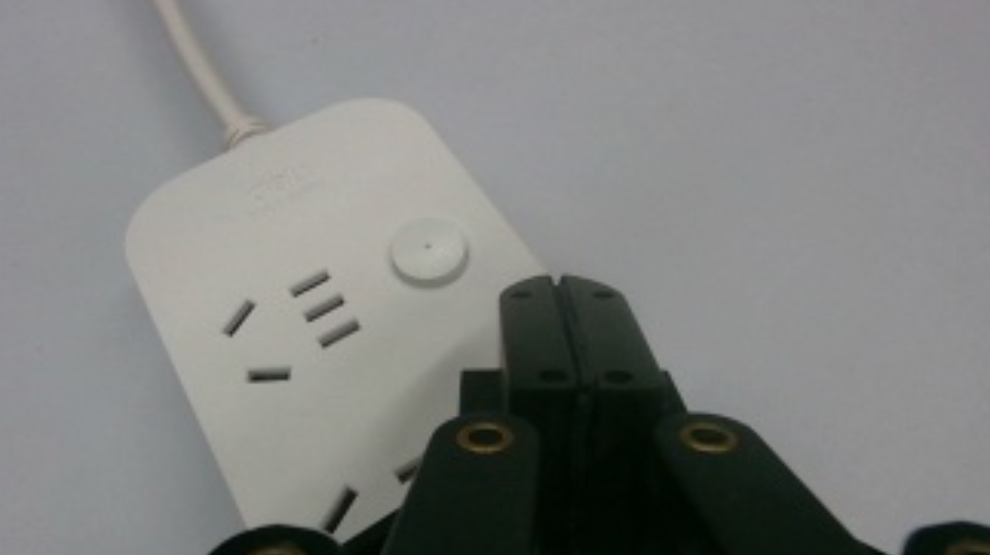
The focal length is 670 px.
open gripper how much for the round button?
Answer: 1.4 centimeters
Find the real distance, not the image one, between the round button at pixel (430, 243) and the white casing at pixel (344, 200).
Answer: 2.1 centimeters
